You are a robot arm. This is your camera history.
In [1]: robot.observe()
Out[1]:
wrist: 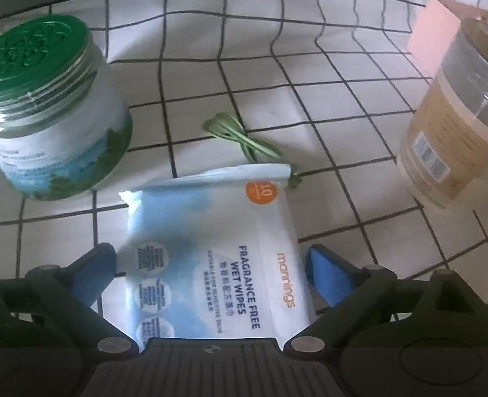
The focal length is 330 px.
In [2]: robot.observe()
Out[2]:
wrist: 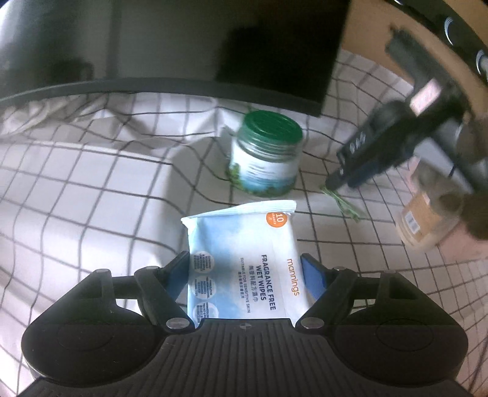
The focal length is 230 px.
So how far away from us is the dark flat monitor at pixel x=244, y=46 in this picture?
19.8 centimeters.
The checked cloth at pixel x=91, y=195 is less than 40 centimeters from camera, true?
Yep.
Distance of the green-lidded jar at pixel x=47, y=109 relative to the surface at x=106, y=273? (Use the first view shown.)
7.2 centimeters.
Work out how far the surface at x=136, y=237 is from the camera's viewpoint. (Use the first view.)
14.2 centimeters.
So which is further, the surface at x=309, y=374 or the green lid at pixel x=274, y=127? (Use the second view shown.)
The green lid at pixel x=274, y=127.
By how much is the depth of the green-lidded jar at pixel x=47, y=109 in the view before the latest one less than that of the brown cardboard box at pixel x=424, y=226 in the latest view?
10.6 centimeters.
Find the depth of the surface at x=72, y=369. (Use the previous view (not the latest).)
5.0 centimeters.
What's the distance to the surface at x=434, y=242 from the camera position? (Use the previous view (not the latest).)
17.2 centimeters.
